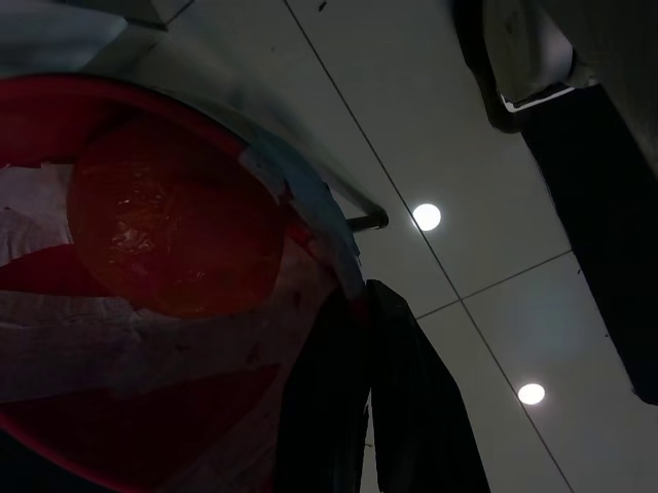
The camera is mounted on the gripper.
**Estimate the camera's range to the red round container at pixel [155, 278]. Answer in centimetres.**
The camera is 16.0 centimetres from the red round container at pixel [155, 278].

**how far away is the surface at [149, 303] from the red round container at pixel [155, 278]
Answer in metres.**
Around 0.013 metres, point to point.

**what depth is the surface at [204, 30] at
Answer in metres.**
Depth: 0.663 metres.

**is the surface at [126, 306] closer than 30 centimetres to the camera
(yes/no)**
yes

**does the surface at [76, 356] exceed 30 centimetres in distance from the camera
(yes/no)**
no

